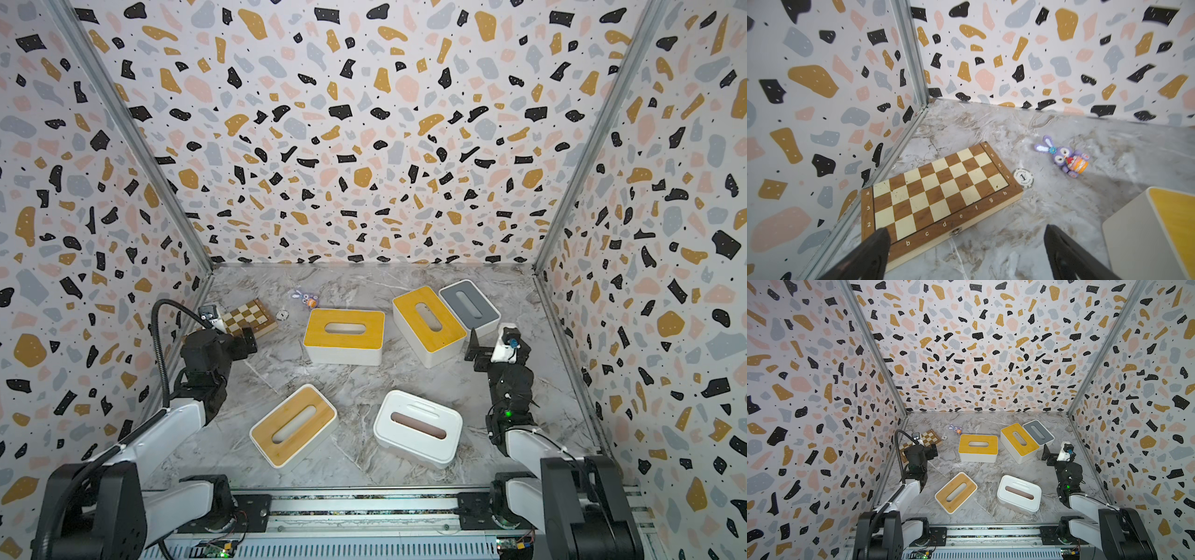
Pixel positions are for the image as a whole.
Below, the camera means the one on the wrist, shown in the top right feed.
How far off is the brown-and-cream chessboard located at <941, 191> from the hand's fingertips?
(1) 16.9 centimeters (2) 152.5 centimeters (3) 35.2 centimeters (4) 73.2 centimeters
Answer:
(1) 16.9 centimeters
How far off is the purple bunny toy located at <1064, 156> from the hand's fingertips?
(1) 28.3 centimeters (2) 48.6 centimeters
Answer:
(1) 28.3 centimeters
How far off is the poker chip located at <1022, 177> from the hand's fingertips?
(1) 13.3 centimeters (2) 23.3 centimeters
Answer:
(2) 23.3 centimeters
